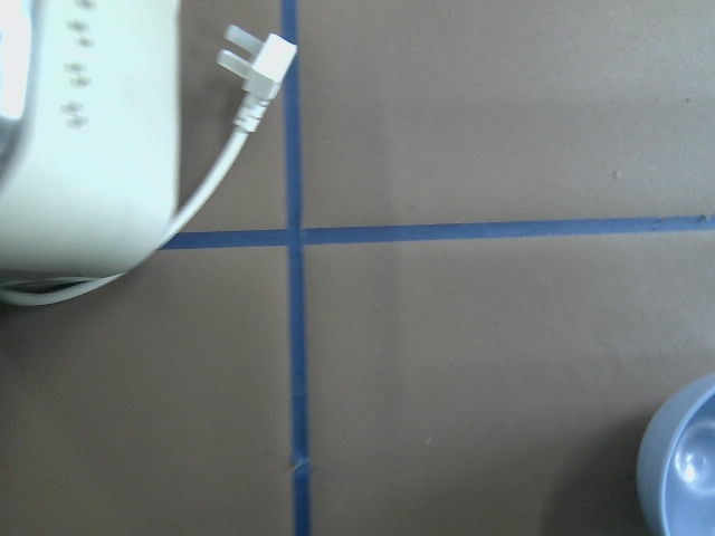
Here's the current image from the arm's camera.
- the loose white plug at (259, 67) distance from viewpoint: 286 mm.
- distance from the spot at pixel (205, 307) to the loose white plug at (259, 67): 140 mm.
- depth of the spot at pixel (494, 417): 320 mm.
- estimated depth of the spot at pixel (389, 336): 316 mm.
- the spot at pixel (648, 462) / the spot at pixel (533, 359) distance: 83 mm.
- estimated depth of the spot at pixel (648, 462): 293 mm.
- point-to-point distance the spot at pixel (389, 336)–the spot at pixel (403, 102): 146 mm.
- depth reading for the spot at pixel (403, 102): 324 mm.
